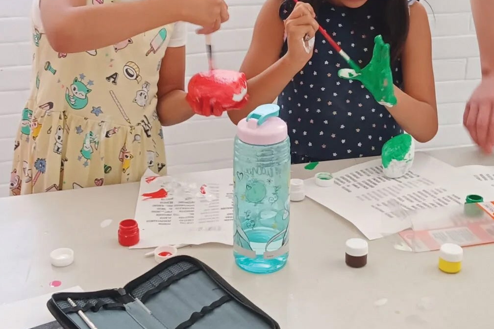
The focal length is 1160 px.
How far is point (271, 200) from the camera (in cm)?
132.8
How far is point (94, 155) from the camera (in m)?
1.739
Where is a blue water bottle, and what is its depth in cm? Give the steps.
Position in the image: (260, 191)
Opposite edges: (260, 271), (261, 105)
Size in the image = sqrt((261 - 260)^2 + (271 - 105)^2) = 166 px
Actual size: about 18.9 cm
Distance = focal length * actual size / size in the image = 1160 * 18.9 / 166 = 132.1 cm
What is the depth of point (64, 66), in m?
1.734
